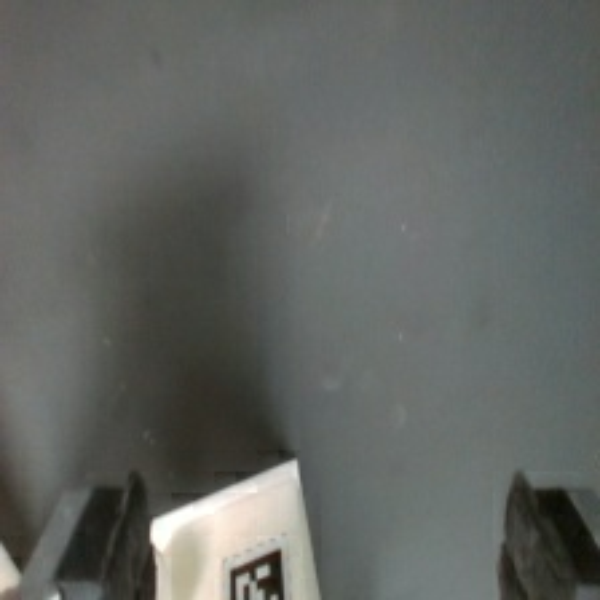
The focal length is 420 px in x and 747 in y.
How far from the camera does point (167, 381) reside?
0.152m

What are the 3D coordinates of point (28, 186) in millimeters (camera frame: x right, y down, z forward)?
(-78, -17, 120)

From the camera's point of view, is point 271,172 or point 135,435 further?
point 135,435

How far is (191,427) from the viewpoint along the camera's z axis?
0.162m

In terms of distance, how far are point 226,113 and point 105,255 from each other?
0.152 ft

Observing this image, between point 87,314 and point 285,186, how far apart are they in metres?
0.069

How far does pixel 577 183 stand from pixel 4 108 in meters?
0.178

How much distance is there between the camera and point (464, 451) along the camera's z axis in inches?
7.54

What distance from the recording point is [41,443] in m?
0.154

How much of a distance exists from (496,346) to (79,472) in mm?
166

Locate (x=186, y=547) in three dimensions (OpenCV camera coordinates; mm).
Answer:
(-47, 57, 170)

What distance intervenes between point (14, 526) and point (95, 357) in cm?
6.3

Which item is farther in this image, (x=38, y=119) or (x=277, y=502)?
(x=277, y=502)

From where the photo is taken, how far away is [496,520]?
215mm

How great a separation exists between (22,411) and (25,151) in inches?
2.31

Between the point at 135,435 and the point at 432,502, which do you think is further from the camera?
the point at 432,502

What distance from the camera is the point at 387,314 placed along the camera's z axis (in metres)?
0.157

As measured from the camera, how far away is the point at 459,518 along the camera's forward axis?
20.9 cm

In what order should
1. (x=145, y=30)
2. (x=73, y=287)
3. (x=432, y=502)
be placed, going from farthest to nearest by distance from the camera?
(x=432, y=502) > (x=73, y=287) > (x=145, y=30)

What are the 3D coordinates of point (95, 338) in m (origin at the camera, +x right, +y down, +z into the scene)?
(-0.070, 0.008, 0.142)

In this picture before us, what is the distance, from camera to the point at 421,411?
7.01 inches

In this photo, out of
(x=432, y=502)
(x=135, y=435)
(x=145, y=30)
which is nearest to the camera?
(x=145, y=30)

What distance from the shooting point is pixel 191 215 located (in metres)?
0.131
